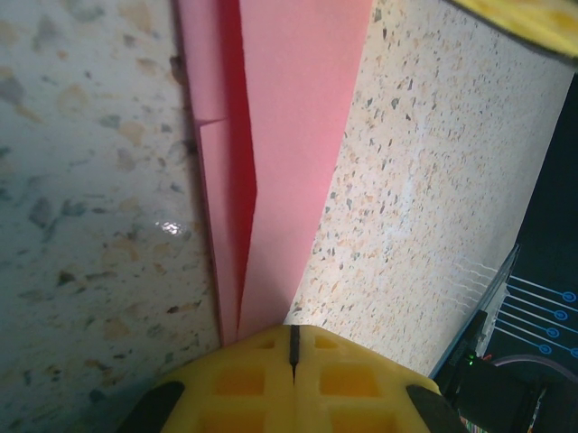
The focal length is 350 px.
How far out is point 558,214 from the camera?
1.765 ft

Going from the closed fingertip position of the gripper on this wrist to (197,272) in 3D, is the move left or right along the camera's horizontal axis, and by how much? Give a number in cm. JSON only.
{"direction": "left", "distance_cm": 1.8}

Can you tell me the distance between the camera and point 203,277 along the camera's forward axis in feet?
0.219

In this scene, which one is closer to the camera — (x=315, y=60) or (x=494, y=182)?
(x=315, y=60)

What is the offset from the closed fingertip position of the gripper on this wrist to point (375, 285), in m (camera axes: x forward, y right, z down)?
(0.043, 0.032, -0.007)

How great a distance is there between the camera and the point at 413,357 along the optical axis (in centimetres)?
22.9

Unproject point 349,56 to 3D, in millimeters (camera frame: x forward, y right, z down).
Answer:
(76, 13, -35)

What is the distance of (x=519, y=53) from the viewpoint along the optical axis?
0.195 meters

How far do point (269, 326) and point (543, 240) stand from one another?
628 mm

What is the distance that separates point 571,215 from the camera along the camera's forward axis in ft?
1.735

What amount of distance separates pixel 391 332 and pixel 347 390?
111 millimetres

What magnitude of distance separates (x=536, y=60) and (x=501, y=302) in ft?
1.604

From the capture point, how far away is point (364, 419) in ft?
0.188

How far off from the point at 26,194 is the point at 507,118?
0.842 ft

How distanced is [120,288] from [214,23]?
4.2cm

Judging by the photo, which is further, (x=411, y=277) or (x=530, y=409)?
(x=530, y=409)

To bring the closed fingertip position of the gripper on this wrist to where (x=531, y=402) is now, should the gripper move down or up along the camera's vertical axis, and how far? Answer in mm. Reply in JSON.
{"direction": "down", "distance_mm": 139}

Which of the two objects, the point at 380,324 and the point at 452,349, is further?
the point at 452,349

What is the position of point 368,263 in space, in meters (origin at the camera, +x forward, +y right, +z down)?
(0.124, 0.028, 0.017)

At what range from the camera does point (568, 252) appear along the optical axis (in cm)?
54.2

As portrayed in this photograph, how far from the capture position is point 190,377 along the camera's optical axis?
64 millimetres

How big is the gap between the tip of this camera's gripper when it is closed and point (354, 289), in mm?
37

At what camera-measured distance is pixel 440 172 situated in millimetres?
154

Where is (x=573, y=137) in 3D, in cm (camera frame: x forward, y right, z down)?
(50.4, 41.3, -11.4)

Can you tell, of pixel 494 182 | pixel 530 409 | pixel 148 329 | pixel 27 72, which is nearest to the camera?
pixel 27 72

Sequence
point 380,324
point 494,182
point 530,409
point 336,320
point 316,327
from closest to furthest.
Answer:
point 316,327
point 336,320
point 380,324
point 494,182
point 530,409
